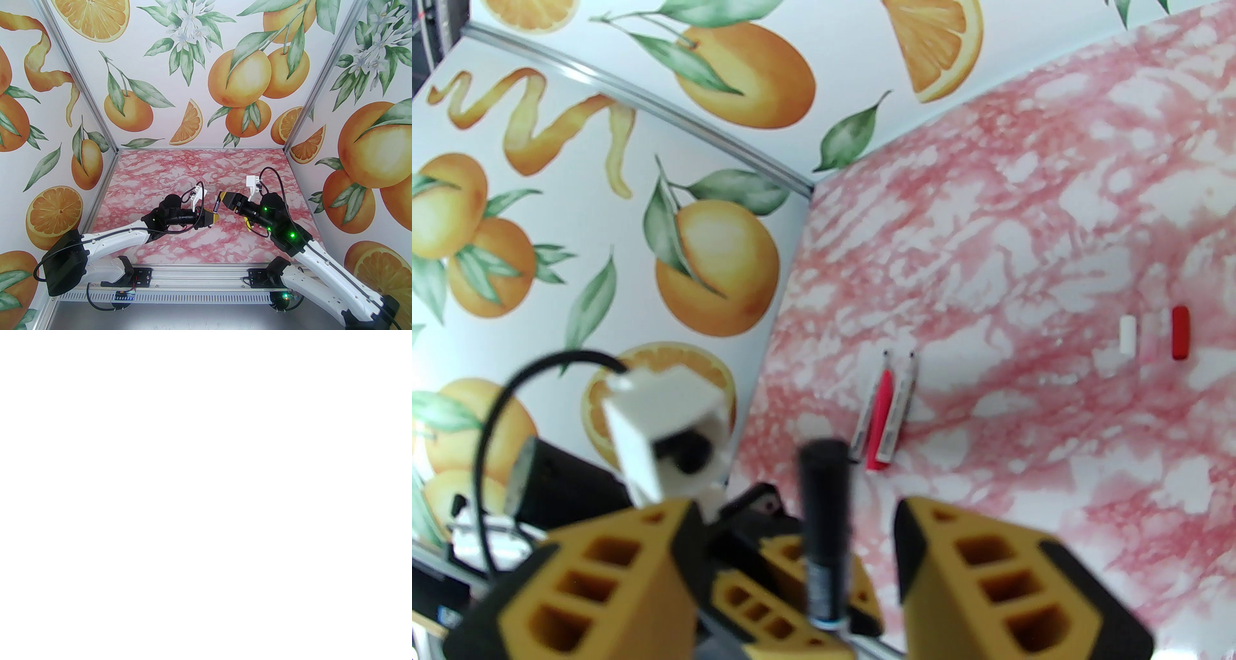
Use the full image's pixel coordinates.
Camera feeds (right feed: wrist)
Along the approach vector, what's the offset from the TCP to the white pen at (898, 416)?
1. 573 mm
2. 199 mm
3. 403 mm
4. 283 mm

4

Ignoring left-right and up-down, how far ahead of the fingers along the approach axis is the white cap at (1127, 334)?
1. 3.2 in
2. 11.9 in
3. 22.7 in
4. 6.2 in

4

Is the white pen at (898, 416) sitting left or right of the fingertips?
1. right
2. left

1

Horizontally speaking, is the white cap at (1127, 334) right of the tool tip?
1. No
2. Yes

2

